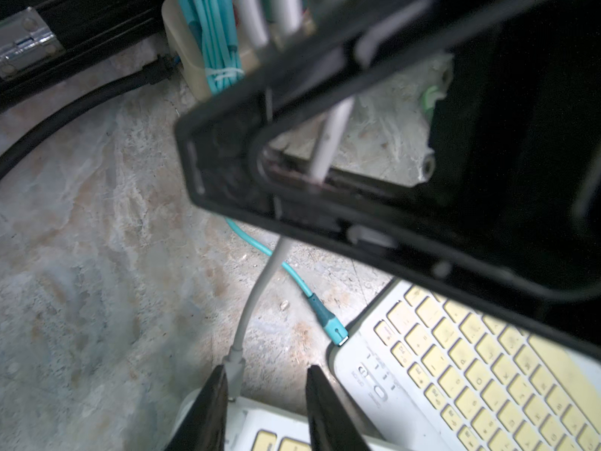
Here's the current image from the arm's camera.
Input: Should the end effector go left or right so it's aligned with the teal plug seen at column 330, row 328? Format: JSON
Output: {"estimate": "right"}
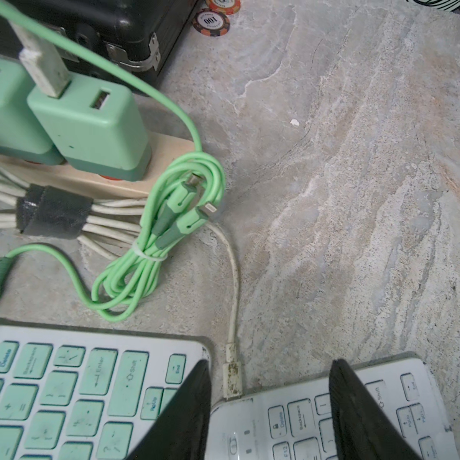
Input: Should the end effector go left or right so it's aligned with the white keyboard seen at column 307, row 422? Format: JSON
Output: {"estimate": "right"}
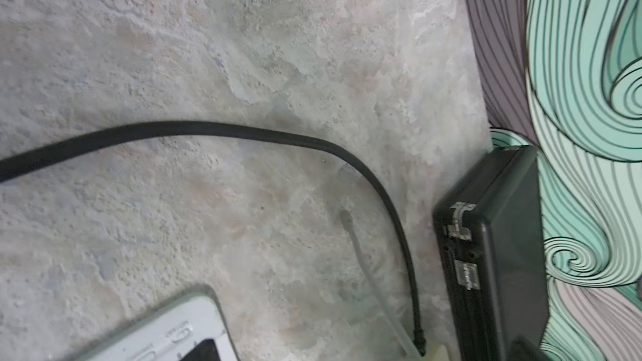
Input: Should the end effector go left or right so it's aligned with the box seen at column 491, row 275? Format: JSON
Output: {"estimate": "right"}
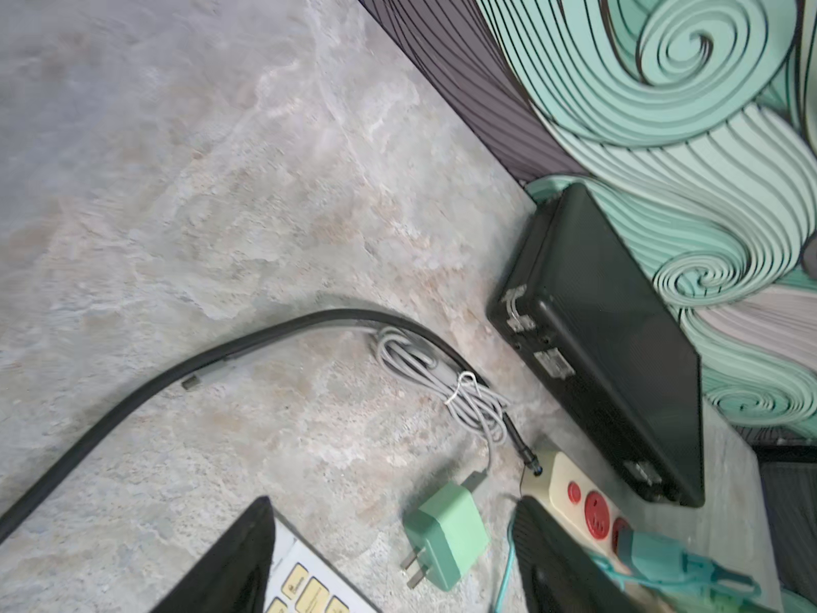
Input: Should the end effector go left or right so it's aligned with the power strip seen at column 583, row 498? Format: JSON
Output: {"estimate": "right"}
